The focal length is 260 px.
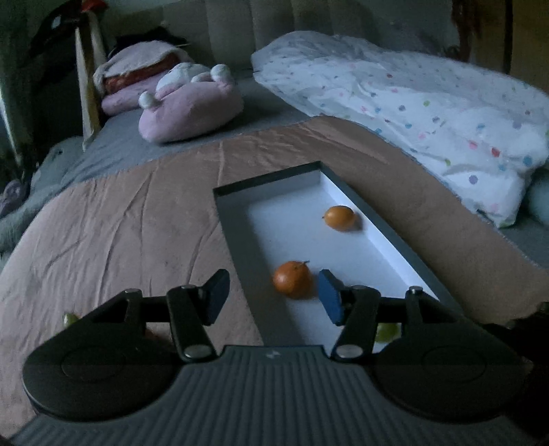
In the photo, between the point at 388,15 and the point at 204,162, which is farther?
the point at 388,15

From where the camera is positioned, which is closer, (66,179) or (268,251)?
(268,251)

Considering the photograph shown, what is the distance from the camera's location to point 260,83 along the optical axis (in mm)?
1083

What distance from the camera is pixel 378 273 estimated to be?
10.77 inches

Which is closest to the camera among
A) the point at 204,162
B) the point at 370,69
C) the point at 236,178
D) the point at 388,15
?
the point at 236,178

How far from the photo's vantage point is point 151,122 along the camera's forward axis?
57.1 centimetres

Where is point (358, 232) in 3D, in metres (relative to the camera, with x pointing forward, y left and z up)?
(0.326, -0.111, -0.022)

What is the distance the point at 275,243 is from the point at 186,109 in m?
0.43

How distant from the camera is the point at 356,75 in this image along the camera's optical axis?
69.7 cm

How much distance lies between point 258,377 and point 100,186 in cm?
58.0

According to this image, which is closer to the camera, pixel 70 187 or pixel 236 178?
pixel 236 178

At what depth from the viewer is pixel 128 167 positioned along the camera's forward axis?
540mm

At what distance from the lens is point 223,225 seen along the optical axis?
0.35 meters

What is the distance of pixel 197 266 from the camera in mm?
303

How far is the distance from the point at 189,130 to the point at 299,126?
271mm

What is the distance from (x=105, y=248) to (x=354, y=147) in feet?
1.62

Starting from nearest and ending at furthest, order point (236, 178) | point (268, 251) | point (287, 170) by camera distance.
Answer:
point (268, 251)
point (287, 170)
point (236, 178)

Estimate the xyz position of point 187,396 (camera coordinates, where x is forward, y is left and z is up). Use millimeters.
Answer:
(44, 19, -40)

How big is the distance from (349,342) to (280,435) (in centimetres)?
3.6

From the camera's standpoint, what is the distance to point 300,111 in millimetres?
706

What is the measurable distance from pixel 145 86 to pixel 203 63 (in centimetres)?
70.8

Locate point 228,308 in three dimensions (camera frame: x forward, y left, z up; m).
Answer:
(0.257, 0.049, -0.099)

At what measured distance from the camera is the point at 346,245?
12.23 inches
